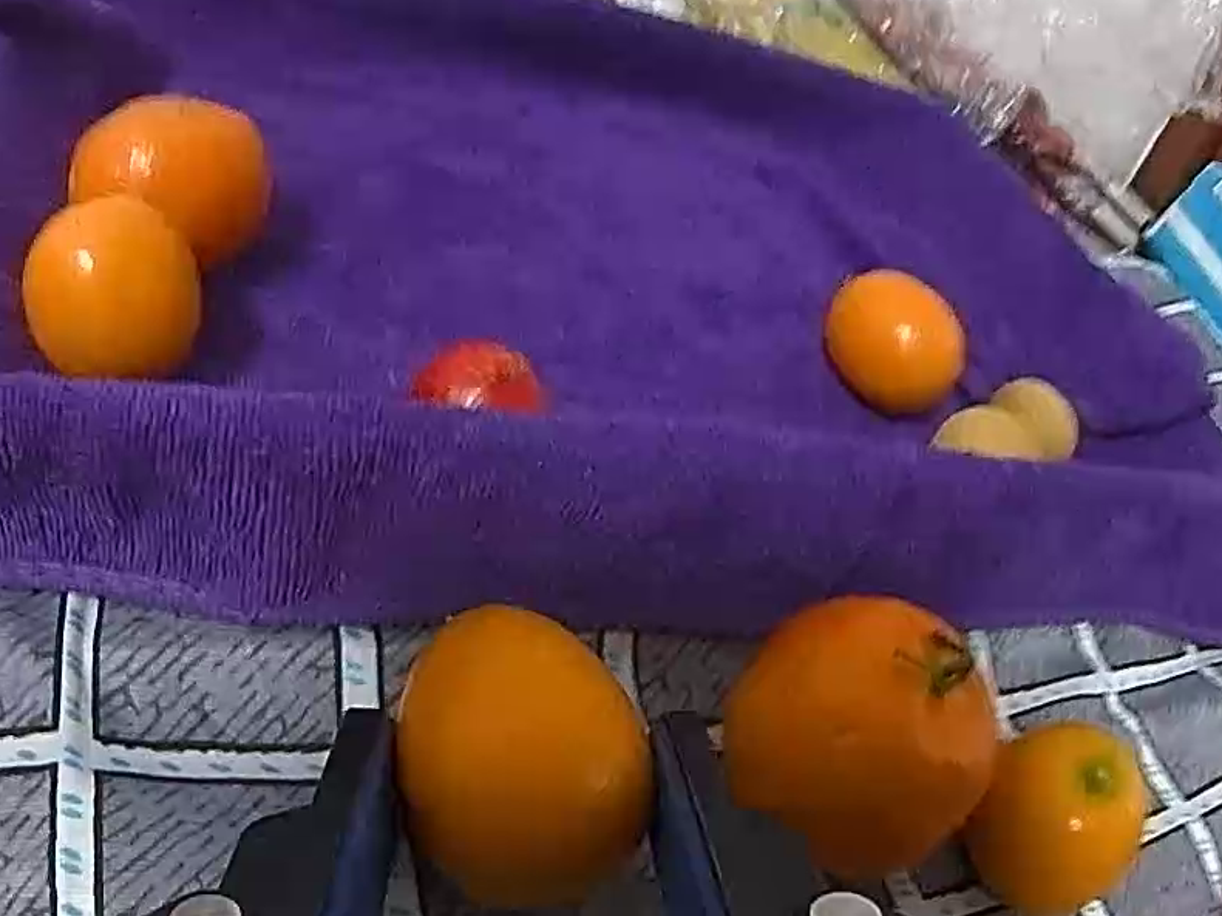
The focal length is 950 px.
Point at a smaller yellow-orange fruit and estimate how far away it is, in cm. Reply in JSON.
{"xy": [1059, 819], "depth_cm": 12.8}
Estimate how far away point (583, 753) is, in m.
0.106
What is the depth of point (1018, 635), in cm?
18.9
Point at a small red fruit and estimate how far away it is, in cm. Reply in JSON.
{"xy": [478, 379], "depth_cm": 15.6}
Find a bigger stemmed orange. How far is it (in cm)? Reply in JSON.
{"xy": [858, 736], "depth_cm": 12.2}
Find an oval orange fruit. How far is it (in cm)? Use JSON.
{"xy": [522, 756], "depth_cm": 10.4}
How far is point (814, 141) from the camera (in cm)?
31.5
